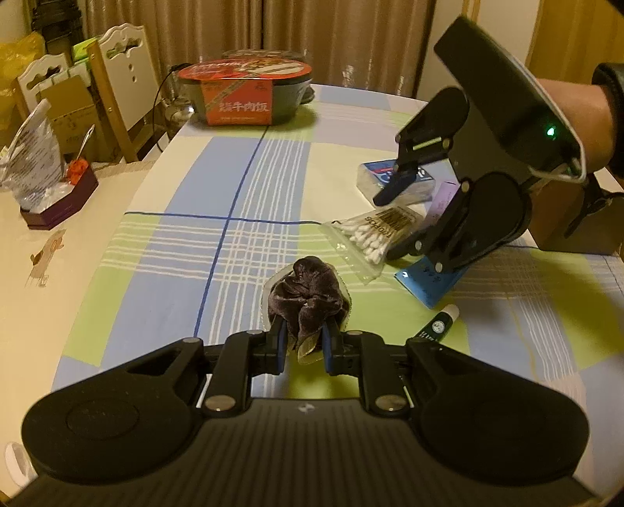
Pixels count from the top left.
Operator: What depth would a depth sensor at the camera report for the tabletop at (164,242)?
Robot: about 25.9 cm
Operator: Depth to the tissue pack at (376,180), please.
Robot: about 30.2 cm
Operator: Estimate the camera's range to the small dark tube at (439,324).
Robot: about 20.3 cm
Operator: The scrunchie at (306,298) and the spot at pixel (251,91): distance?
Robot: about 33.1 cm
Operator: What's the range from the camera to the blue tube at (431,281)?
Robot: about 24.3 cm
Operator: Is the scrunchie at (306,298) nearer than 20 cm to the camera or not? Answer yes or no.
Robot: yes
Operator: Tell me: the spot at pixel (463,105) or the spot at pixel (368,141), which is nearer the camera?
Robot: the spot at pixel (463,105)
Operator: The bowl at (250,94) is it farther from camera than the spot at pixel (402,439)? Answer yes or no.
Robot: yes
